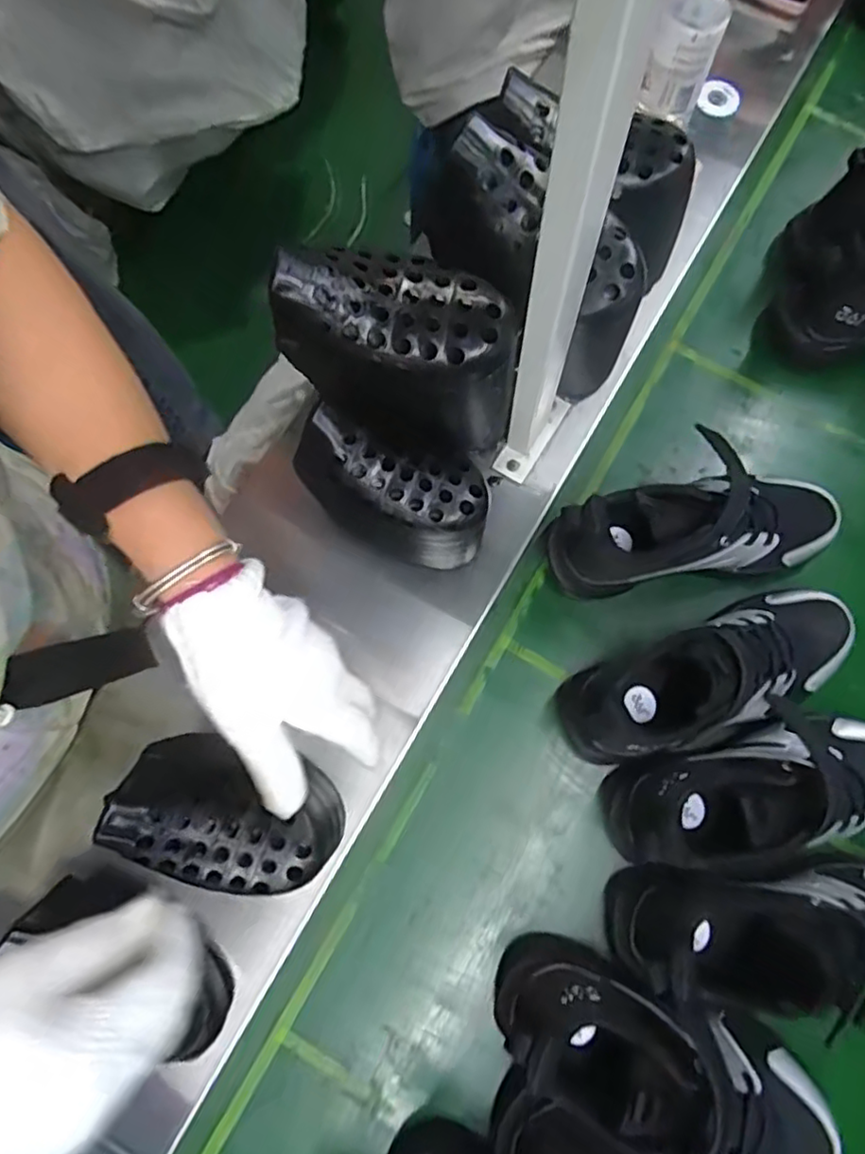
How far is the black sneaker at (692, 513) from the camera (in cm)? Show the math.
Edge pixels: (544, 547), (839, 507)
Physical size parallel to the image plane ≈ 24.0 cm
Size in pixels = sqrt((839 - 544)^2 + (547 - 507)^2) = 298 px
Focal length ≈ 630 px
Distance = focal length * physical size / size in pixels = 630 * 24.0 / 298 = 50.7 cm
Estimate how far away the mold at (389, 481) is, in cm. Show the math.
Edge pixels: (294, 454), (484, 532)
Physical size parallel to the image plane ≈ 15.2 cm
Size in pixels = sqrt((484 - 294)^2 + (532 - 454)^2) = 205 px
Distance = focal length * physical size / size in pixels = 630 * 15.2 / 205 = 46.7 cm
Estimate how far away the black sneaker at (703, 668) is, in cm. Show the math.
Edge pixels: (565, 740), (852, 618)
Physical size parallel to the image plane ≈ 23.5 cm
Size in pixels = sqrt((852 - 565)^2 + (740 - 618)^2) = 312 px
Distance = focal length * physical size / size in pixels = 630 * 23.5 / 312 = 47.5 cm
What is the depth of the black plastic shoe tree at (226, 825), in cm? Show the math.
Edge pixels: (118, 785), (337, 849)
Physical size parallel to the image plane ≈ 14.8 cm
Size in pixels = sqrt((337 - 118)^2 + (849 - 785)^2) = 228 px
Distance = focal length * physical size / size in pixels = 630 * 14.8 / 228 = 40.9 cm
